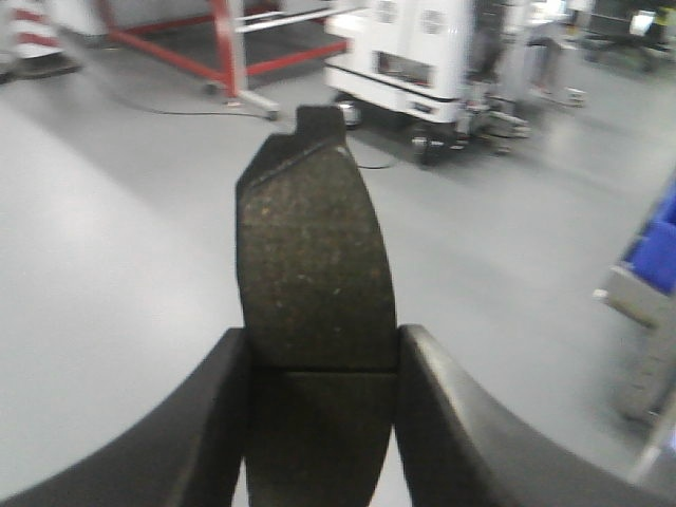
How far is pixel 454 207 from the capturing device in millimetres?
2110

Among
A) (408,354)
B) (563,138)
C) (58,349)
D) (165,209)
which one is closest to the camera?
(408,354)

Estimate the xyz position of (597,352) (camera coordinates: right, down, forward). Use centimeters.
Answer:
(77.7, 34.6, 149.5)

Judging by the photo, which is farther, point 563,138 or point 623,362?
point 563,138

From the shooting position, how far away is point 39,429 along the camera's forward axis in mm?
1235

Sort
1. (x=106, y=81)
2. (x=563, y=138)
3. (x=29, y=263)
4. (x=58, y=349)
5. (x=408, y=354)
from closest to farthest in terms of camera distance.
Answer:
(x=408, y=354) → (x=58, y=349) → (x=29, y=263) → (x=563, y=138) → (x=106, y=81)

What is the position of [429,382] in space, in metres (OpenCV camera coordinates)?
(0.019, 0.027, 0.094)

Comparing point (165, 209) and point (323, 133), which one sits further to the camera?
point (165, 209)

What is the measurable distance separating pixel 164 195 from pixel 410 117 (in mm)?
1157

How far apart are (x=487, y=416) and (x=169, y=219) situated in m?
1.99

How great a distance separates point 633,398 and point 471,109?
4.637 feet

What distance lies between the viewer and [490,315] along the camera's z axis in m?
1.61

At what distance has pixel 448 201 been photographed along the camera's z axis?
215.5 centimetres

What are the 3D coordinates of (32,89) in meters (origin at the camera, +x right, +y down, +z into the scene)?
(-1.669, -0.811, 3.002)

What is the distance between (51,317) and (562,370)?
4.779 ft

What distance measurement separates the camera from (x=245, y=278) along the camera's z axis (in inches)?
4.33

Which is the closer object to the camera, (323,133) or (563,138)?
(323,133)

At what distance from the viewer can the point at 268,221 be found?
111 mm

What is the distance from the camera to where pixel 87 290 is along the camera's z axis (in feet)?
5.34

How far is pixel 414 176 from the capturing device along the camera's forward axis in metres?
2.31

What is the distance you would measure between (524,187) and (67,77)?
2679 millimetres

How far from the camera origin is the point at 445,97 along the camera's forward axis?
2171 millimetres

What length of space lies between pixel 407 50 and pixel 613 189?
107.7 centimetres
